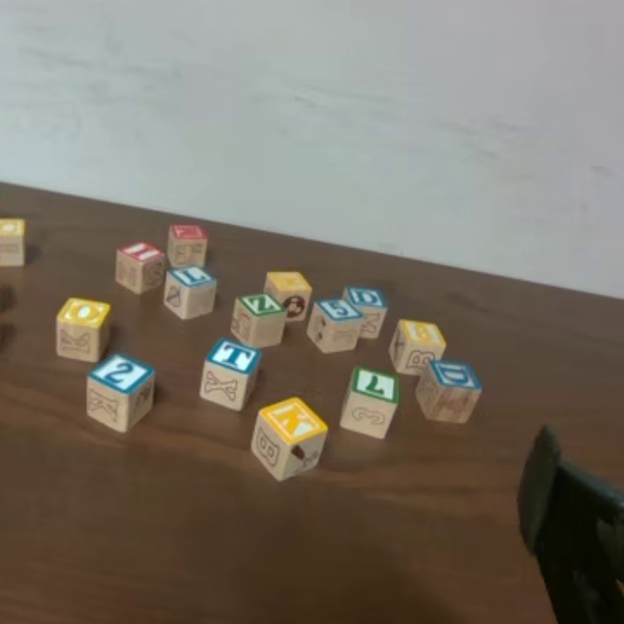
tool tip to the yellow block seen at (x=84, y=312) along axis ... 27.0 cm
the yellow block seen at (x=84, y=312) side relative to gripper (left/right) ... left
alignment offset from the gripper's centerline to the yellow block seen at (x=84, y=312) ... 10.2 cm to the left and 8.7 cm down
